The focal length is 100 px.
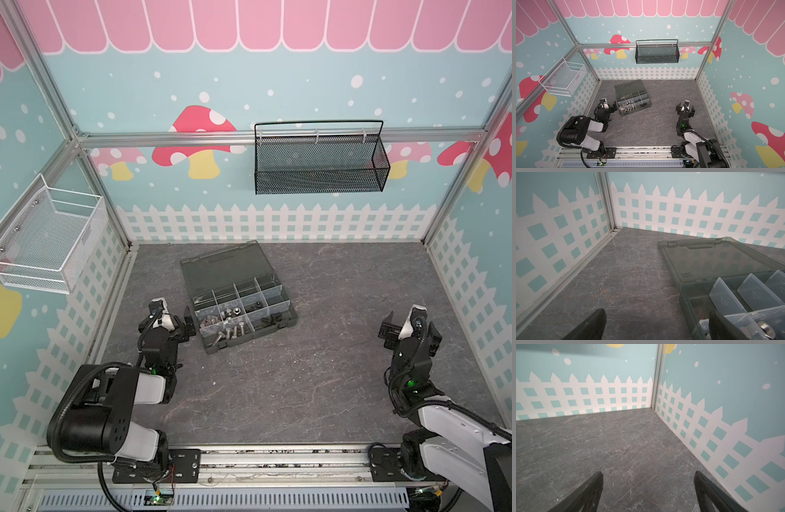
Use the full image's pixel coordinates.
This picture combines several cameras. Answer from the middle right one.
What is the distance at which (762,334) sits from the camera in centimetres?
12.2

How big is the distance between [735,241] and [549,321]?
1.821 feet

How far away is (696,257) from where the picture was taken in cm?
32.0

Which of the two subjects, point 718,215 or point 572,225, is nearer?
point 572,225

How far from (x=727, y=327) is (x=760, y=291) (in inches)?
7.60

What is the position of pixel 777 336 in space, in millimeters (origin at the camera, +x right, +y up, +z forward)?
(214, -127, 162)

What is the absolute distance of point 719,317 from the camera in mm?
76

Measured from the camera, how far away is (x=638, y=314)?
0.645ft

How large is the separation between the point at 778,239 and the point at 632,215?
628 millimetres

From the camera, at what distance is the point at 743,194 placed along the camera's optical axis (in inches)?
13.84

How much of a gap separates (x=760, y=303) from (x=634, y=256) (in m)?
0.303

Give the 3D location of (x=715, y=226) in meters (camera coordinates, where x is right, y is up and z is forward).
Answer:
(0.278, 0.119, 0.429)

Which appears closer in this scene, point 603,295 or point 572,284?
point 603,295

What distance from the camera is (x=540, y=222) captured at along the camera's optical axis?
0.847 feet

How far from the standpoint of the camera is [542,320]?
190mm

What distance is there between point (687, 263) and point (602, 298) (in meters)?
0.231

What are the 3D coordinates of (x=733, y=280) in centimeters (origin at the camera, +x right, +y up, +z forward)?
(17.3, -4.8, 20.5)

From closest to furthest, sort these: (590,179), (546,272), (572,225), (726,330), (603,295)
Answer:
(726,330)
(603,295)
(546,272)
(572,225)
(590,179)

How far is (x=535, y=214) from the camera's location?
0.246 m

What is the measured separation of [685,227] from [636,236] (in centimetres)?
22.2

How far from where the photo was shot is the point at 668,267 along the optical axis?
0.865 ft

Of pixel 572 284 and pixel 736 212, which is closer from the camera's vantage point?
pixel 572 284

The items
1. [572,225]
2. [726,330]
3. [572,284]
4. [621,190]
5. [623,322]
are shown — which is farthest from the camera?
[621,190]
